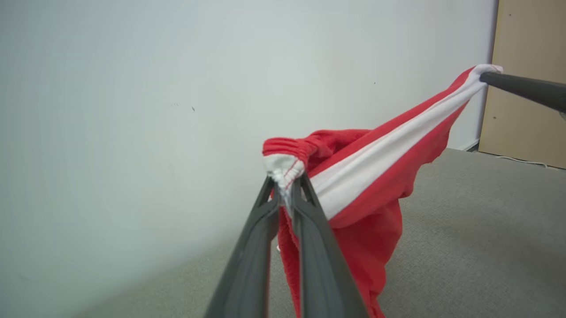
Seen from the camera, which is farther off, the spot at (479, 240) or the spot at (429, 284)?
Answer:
spot at (479, 240)
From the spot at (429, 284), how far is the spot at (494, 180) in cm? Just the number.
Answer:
38.5
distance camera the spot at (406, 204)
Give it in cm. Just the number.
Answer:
42.0
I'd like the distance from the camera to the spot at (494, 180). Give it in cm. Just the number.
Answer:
46.9
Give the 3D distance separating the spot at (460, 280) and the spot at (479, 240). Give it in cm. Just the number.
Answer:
10.2
